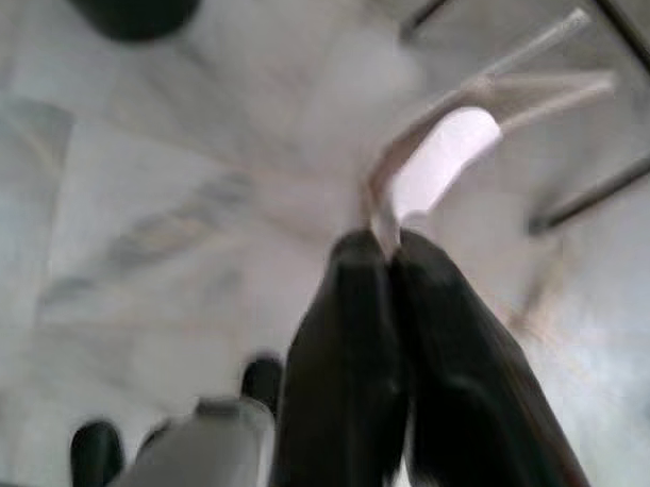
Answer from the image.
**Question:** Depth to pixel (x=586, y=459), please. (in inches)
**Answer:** 26 inches

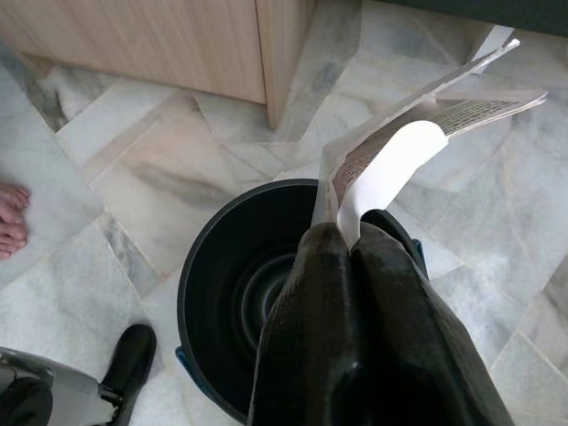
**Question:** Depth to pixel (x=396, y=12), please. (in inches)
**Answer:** 36 inches

